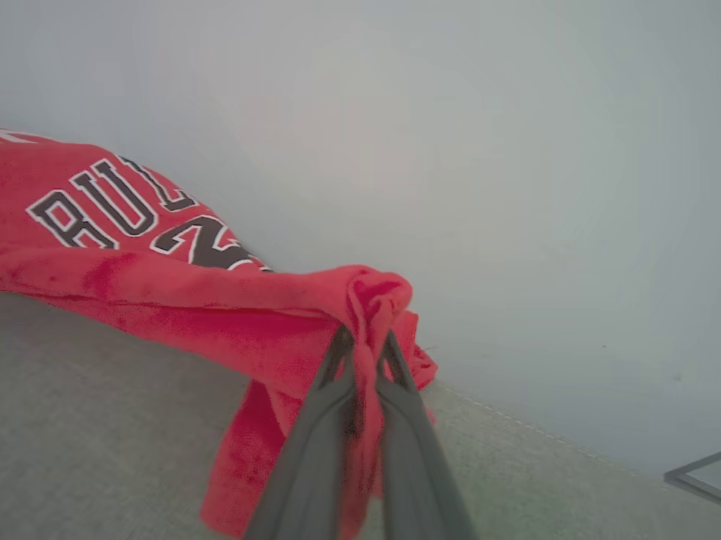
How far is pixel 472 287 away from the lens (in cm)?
29.8

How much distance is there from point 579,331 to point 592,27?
0.696ft

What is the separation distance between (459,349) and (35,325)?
1.014ft

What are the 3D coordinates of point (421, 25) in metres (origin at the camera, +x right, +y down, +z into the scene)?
(0.033, -0.131, 0.197)

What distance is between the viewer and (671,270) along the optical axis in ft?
0.789

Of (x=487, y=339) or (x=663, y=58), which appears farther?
(x=487, y=339)

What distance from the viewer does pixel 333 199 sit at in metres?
0.286

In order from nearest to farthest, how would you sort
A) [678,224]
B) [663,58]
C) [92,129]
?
[663,58]
[678,224]
[92,129]

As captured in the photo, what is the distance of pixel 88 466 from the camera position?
15.9 cm

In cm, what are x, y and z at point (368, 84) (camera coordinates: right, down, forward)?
(0.5, -11.2, 22.5)

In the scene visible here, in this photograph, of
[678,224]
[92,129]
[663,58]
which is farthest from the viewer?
[92,129]

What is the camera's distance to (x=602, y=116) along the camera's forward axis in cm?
19.9

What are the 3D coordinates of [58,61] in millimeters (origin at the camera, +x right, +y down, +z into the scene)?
(-235, -162, 281)

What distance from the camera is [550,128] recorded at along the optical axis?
21.0cm

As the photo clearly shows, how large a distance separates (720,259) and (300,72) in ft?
0.939

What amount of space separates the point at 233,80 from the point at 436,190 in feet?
0.508

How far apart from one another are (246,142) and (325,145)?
0.063m

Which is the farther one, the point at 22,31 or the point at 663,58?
the point at 22,31

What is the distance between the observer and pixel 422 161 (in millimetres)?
246

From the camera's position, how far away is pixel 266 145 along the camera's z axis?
0.898 feet

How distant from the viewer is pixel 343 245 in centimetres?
31.1

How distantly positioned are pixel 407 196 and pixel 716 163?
0.569 feet

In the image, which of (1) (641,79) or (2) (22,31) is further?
(2) (22,31)
